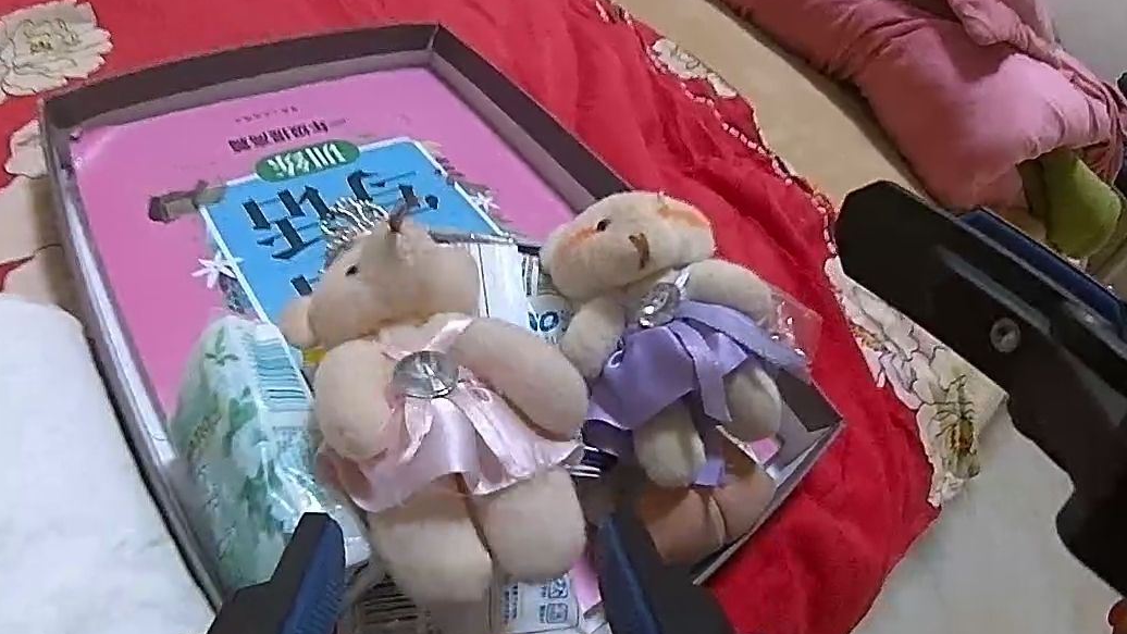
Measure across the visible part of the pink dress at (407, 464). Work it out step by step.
Real size ≈ 4.1 cm
Endpoints: (359, 506), (492, 391)
Apparent size = √((492 − 359)² + (506 − 391)²) = 176 px
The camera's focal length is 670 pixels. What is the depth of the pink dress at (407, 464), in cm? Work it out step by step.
Depth = focal length × real size ÷ apparent size = 670 × 4.1 ÷ 176 = 15.6 cm
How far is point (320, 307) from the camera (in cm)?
17.5
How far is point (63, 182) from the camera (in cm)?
23.3
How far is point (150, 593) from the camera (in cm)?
12.0
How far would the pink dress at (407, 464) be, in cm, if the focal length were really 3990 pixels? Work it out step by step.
Depth = focal length × real size ÷ apparent size = 3990 × 4.1 ÷ 176 = 92.9 cm
